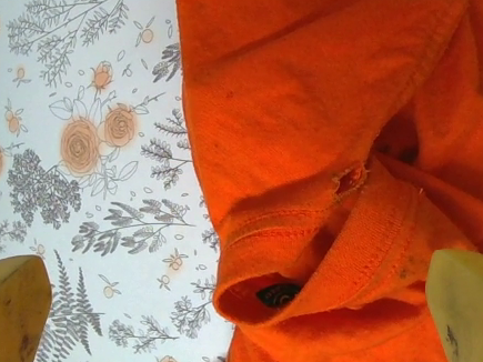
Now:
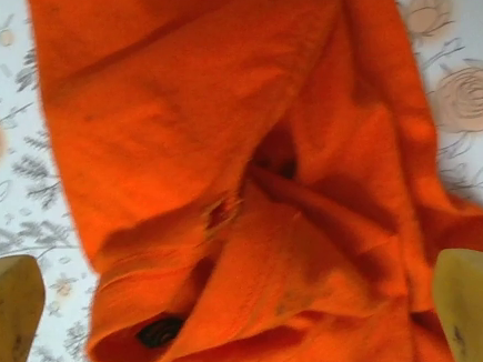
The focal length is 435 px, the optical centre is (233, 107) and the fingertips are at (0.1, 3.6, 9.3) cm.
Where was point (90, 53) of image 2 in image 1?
[231, 42]
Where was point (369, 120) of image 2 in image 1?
out of view
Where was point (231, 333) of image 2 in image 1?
[352, 294]
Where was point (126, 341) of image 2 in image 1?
[246, 298]
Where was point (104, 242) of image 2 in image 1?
[230, 209]
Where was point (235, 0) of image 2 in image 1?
out of view
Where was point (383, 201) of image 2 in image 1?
out of view
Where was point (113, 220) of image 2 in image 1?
[242, 187]
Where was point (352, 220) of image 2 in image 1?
[474, 205]
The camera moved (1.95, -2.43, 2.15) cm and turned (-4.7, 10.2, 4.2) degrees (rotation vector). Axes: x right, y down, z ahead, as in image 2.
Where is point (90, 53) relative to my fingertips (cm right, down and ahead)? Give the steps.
Same point in image 1: (231, 42)
Lens distortion: small
With the camera's turn undone = (231, 42) rotated by (4.7, -10.2, -4.2) degrees = (146, 7)
Disparity in x = 146 - 90 = 56 px
Pixels from centre = 146 - 233 = -87 px
Depth = (focal length · move right - pixels from centre · move ahead) / disparity = (435 · 1.95 - (-87) · 2.15) / 56 = (848.25 - (-187.05)) / 56 = 1035.3 / 56 = 18.5 cm
Right of the camera = (x - centre x) · depth / focal length = (90 - 233) · 18.5 / 435 = -6.1 cm
Down from the camera = (y - centre y) · depth / focal length = (53 - 107) · 18.5 / 435 = -2.3 cm
From the fingertips = (right, down, depth) - fingertips = (-6.1, -2.3, 18.5) - (0.1, 3.6, 9.3) = (-6.2, -5.9, 9.2) cm
Would the fingertips close on that exact spot? no
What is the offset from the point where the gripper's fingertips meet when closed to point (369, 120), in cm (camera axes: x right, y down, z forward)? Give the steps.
Same point in image 1: out of view, so can't triangulate
Estimated depth ≈ 16.8 cm
Right of the camera = (x - centre x) · depth / focal length = (369 - 233) · 16.8 / 435 = 5.3 cm
Down from the camera = (y - centre y) · depth / focal length = (120 - 107) · 16.8 / 435 = 0.5 cm
From the fingertips = (right, down, depth) - fingertips = (5.3, 0.5, 16.8) - (0.1, 3.6, 9.3) = (5.2, -3.1, 7.5) cm
Would the fingertips close on that exact spot? no
